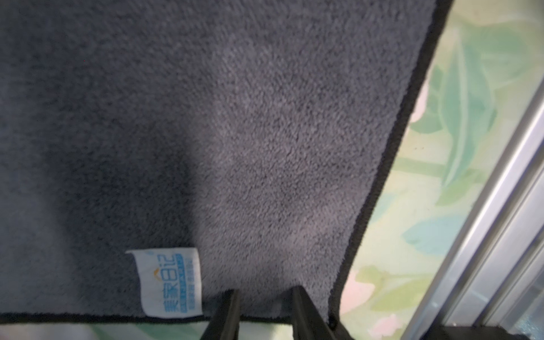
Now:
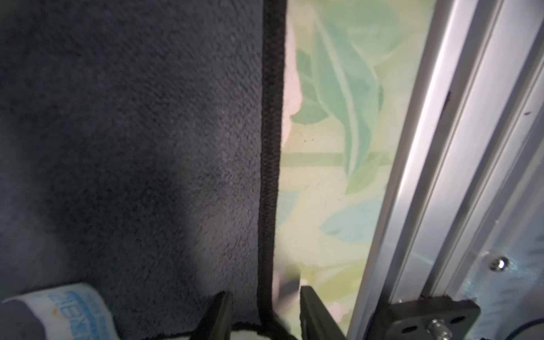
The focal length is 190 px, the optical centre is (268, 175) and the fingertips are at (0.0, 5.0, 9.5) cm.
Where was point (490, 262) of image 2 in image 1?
out of view
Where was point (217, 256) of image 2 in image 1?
[311, 244]
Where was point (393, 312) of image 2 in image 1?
[446, 334]
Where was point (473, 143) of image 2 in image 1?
out of view
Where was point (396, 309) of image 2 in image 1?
[450, 332]
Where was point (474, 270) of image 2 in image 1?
[534, 306]
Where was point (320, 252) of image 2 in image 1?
[396, 259]
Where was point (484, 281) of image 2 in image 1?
[540, 321]
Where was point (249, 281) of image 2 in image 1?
[330, 274]
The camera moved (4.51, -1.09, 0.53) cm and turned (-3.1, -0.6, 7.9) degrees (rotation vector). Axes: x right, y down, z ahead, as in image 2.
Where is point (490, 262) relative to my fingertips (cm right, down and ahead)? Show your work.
Same point in image 1: out of view, so can't triangulate
Depth by eye ~ 11.2 cm
Right of the camera ~ 13.2 cm
Down from the camera ~ 4.8 cm
Offset = (right, down, depth) - fingertips = (13.2, 4.8, 11.2) - (0.0, 5.0, 9.5) = (13.2, -0.2, 1.7) cm
Between the fingers? no
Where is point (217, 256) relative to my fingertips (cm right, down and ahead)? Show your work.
Same point in image 1: (311, 244)
Lens distortion: small
Corrected for the turn = (311, 244) rotated by (3.1, 0.6, -7.9) degrees = (321, 226)
Shift in x = 321 - 217 = 104 px
Pixels from centre = 321 - 268 = 53 px
Depth = (focal length * move right - pixels from centre * move ahead) / shift = (190 * 4.51 - 53 * 0.53) / 104 = (856.9 - 28.09) / 104 = 828.81 / 104 = 8.0 cm
Right of the camera ~ -2.1 cm
Down from the camera ~ 3.2 cm
Offset = (right, down, depth) - fingertips = (-2.1, 3.2, 8.0) - (0.0, 5.0, 9.5) = (-2.1, -1.8, -1.5) cm
Between the fingers? no
